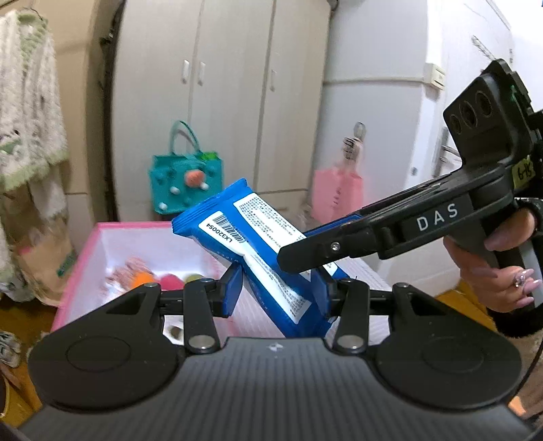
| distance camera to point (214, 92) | 1001 mm |
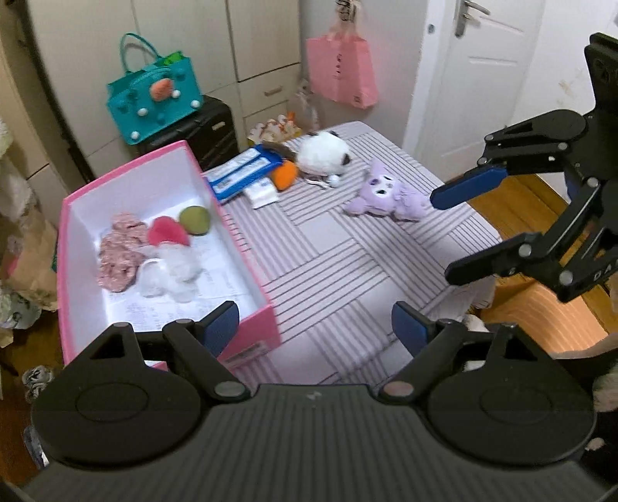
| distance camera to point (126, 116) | 674 mm |
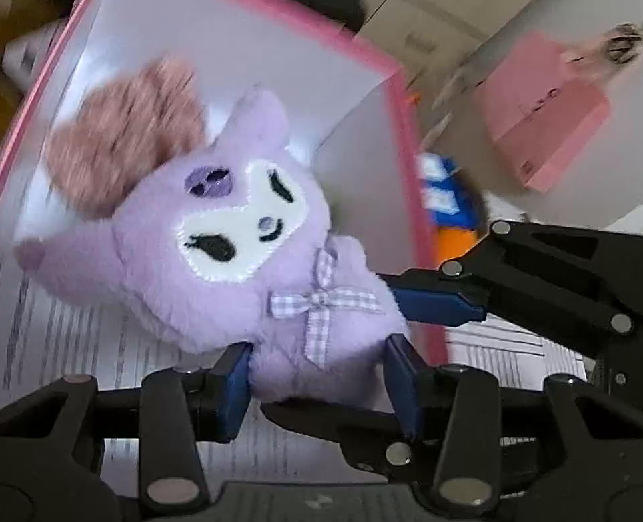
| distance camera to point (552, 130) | 937 mm |
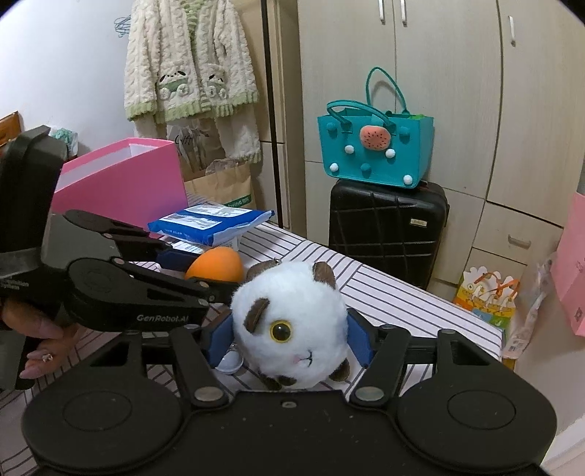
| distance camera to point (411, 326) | 188 mm |
